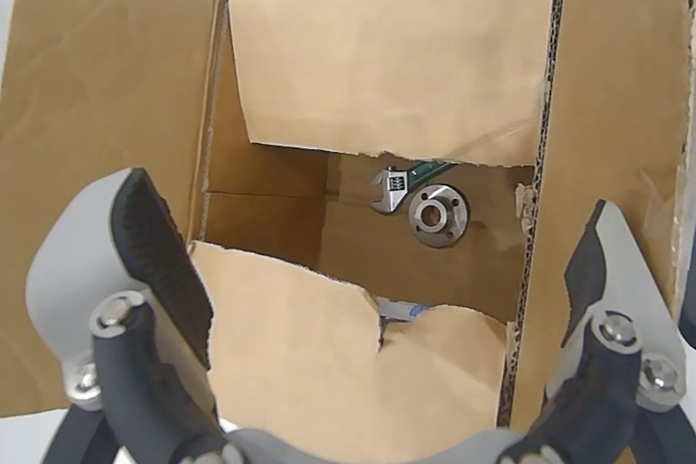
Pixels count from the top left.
Jaw opening for the round steel flange? Give it in centimeters. A rough figure will do. 5 cm
Find the distance between the metal wrench and the camera. Give it in centimeters. A rough figure will do. 42 cm
